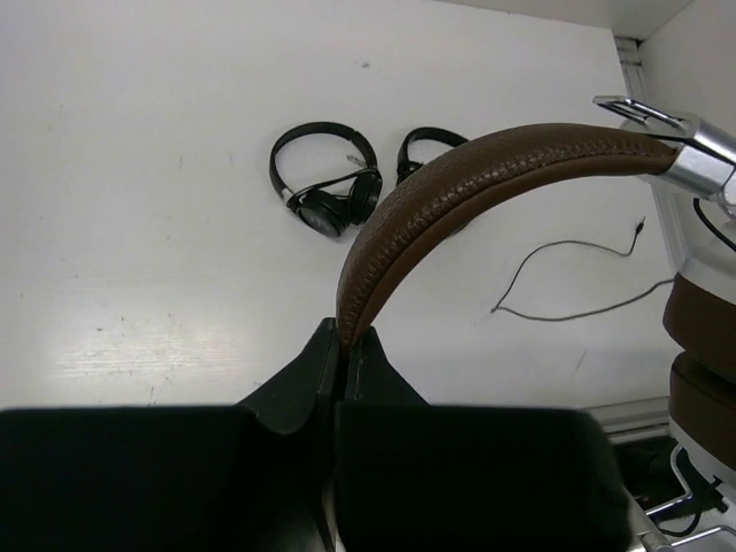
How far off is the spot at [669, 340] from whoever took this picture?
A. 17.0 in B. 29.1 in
B

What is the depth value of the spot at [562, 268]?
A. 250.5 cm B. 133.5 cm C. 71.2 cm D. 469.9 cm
C

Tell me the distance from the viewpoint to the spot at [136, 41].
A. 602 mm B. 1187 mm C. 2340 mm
A

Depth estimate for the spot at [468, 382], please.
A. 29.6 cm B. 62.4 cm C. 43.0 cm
B

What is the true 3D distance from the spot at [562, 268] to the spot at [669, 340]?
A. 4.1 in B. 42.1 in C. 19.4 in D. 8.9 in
D

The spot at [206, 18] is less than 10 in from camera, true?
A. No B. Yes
A

